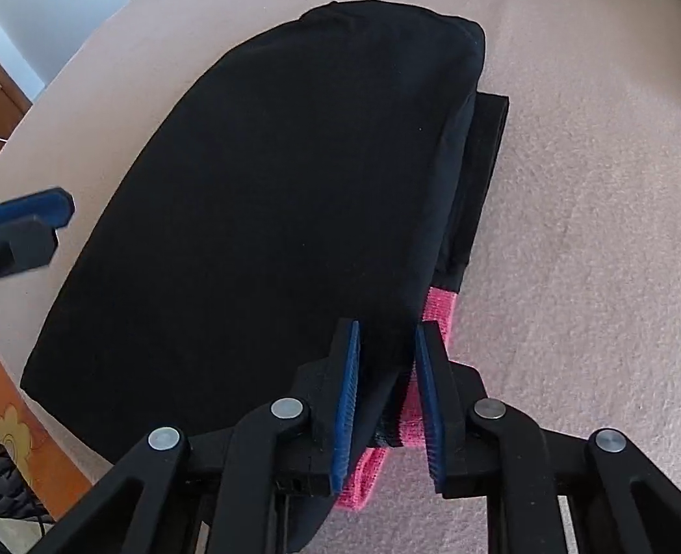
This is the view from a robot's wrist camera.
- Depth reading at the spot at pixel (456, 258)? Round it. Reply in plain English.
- The spot at pixel (456, 258) appears at a camera distance of 16 centimeters.
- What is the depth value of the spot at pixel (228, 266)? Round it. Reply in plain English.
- The z-distance from the camera to the spot at pixel (228, 266) is 16 centimeters.
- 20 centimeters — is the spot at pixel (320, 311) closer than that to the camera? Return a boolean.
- True
